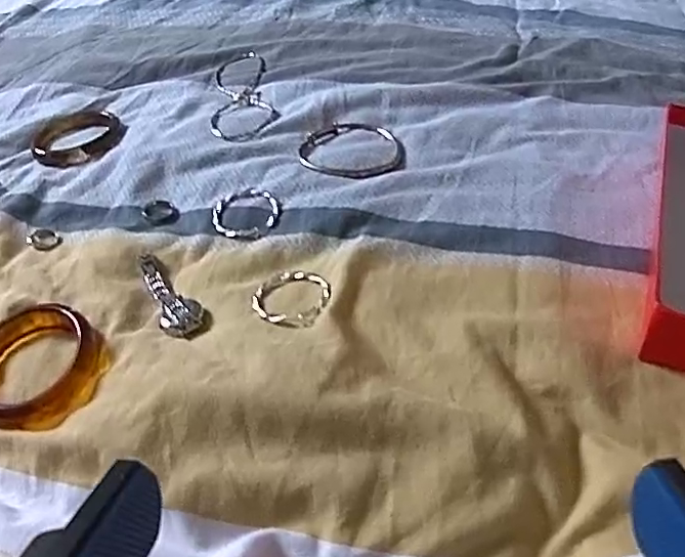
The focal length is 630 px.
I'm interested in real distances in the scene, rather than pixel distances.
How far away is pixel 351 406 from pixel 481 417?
55mm

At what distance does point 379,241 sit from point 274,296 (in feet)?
0.224

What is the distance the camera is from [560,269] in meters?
0.327

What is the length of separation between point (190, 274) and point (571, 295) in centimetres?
20.5

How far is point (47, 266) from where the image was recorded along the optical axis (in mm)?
353

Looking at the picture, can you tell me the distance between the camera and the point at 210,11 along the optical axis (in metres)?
0.682

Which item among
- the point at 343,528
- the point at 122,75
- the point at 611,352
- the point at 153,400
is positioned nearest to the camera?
the point at 343,528

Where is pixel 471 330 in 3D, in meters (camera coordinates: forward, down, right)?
(0.297, 0.025, 0.062)

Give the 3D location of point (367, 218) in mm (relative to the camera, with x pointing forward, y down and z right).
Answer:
(366, -35, 14)

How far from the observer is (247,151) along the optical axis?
430 mm

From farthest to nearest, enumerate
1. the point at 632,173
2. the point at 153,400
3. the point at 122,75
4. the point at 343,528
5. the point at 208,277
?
the point at 122,75, the point at 632,173, the point at 208,277, the point at 153,400, the point at 343,528

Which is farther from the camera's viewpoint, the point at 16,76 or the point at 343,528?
the point at 16,76

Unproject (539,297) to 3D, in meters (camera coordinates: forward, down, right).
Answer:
(0.312, 0.010, 0.101)

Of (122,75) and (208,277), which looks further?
(122,75)

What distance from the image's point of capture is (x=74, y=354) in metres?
0.286

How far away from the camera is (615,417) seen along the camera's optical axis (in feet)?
0.849

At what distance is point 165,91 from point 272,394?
35.7cm

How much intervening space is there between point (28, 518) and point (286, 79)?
40.6 centimetres

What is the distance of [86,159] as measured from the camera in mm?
444

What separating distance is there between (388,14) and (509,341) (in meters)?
0.468

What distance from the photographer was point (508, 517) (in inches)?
9.07

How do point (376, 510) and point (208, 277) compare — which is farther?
point (208, 277)

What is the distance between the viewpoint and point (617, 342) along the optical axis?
11.38 inches
